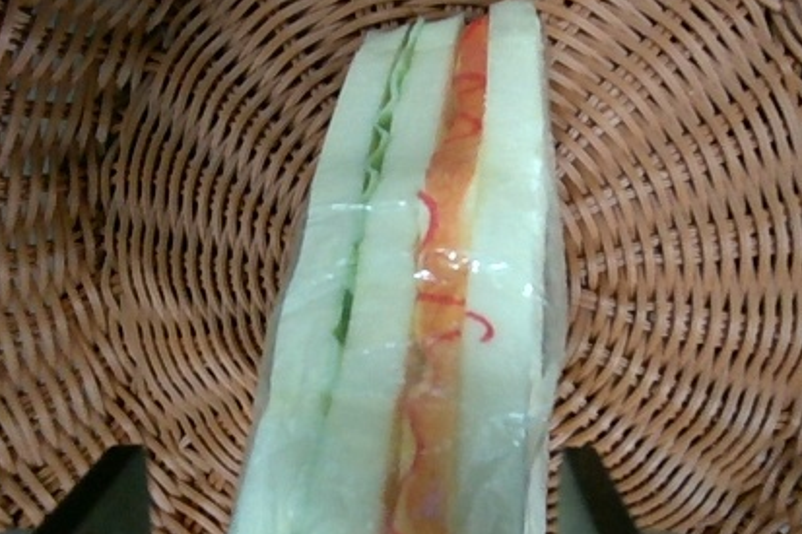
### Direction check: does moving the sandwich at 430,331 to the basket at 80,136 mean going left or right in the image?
left

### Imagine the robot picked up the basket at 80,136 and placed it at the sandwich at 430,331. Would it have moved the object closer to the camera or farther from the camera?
closer

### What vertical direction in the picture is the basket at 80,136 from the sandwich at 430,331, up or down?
up

